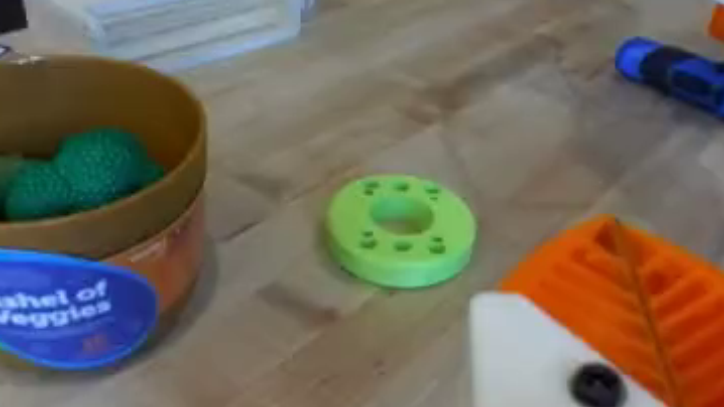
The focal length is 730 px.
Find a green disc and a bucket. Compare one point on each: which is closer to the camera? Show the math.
Green disc: at (400, 222), depth ≈ 44.7 cm
Bucket: at (55, 289), depth ≈ 29.3 cm
Comparison: 29.3 < 44.7
Answer: bucket
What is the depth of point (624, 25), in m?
0.783
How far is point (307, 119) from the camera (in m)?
0.549
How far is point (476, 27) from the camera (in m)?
0.727
